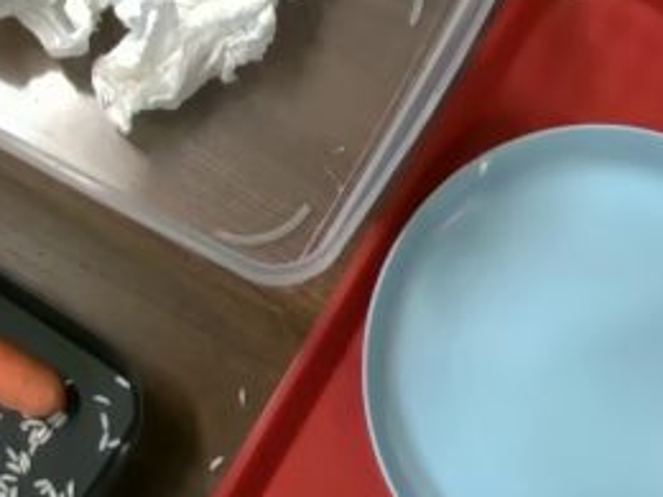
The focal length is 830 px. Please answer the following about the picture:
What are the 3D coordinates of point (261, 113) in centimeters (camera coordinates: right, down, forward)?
(-2.8, -5.4, 33.2)

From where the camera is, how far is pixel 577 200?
327mm

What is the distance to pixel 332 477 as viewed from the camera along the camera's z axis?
30.5cm

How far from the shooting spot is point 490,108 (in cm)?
33.6

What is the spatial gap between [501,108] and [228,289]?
0.434 ft

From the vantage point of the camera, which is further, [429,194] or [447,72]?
[429,194]

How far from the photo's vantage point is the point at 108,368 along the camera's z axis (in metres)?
0.31

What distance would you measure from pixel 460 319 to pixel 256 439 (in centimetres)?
8.9

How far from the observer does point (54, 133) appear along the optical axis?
0.33 meters

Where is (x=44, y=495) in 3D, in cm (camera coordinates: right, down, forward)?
(-10.3, 8.9, 29.7)

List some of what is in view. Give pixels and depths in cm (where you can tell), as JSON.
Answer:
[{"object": "wooden table", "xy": [205, 485], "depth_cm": 30.4}, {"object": "clear tub", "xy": [396, 90]}, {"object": "black tray", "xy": [103, 409], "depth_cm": 30.5}]

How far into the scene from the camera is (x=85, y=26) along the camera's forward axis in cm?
31.3

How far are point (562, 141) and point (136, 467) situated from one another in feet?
0.66

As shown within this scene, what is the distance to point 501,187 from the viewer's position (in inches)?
12.76

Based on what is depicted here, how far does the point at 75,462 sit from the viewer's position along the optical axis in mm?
301

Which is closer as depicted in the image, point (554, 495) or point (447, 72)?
point (447, 72)

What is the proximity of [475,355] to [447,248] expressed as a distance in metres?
0.04

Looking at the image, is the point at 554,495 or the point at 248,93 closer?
the point at 554,495
